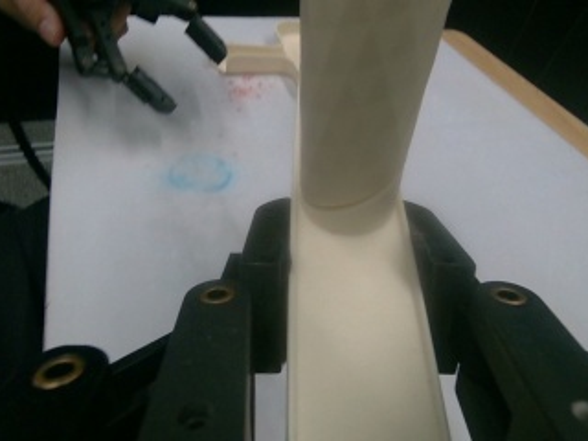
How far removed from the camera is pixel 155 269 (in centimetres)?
25.6

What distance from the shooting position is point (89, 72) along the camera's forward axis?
30.4cm

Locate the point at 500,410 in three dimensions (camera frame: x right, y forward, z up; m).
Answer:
(0.032, 0.061, -0.030)

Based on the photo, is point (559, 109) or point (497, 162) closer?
point (497, 162)

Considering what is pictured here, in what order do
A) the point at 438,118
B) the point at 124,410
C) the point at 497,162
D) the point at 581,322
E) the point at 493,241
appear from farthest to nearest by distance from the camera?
the point at 438,118
the point at 497,162
the point at 493,241
the point at 581,322
the point at 124,410

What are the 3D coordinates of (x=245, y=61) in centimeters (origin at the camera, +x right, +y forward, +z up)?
(-5.1, 42.6, 16.9)

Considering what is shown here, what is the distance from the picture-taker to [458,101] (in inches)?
17.80

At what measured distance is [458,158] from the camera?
377 mm

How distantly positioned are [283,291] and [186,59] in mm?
422

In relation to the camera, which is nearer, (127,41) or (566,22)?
(127,41)

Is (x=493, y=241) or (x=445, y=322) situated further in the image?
(x=493, y=241)

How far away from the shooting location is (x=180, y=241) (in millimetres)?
273

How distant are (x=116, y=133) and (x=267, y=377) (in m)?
0.244

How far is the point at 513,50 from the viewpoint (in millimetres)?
1282

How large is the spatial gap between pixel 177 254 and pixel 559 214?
0.320m

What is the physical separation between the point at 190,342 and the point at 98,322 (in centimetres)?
19.6

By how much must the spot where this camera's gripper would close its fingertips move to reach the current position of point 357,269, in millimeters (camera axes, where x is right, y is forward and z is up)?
(1, -25, -4)

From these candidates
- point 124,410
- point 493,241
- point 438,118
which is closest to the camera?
point 124,410

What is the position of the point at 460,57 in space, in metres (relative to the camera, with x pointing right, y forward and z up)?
(0.228, 0.537, 0.223)

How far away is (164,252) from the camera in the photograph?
26.5cm

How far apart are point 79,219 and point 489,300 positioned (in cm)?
27.5

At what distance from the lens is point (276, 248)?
8.5cm

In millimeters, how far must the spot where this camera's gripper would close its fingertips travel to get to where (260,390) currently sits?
134

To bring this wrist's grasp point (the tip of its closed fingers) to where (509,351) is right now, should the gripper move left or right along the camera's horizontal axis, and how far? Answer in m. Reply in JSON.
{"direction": "right", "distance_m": 0.019}

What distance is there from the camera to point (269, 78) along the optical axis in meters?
0.434

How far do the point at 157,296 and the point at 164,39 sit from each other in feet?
1.125

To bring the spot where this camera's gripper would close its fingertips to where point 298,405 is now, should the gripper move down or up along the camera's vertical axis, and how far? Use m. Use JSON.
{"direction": "down", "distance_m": 0.026}
